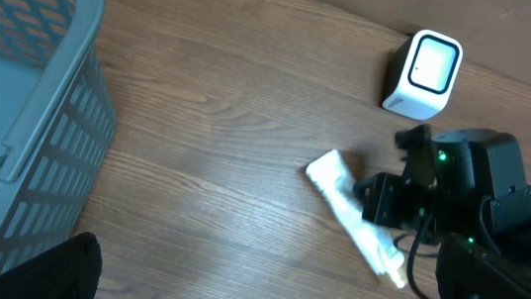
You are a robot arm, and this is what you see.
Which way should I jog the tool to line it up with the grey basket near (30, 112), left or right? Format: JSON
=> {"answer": "left"}
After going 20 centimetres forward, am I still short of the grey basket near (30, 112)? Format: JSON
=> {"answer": false}
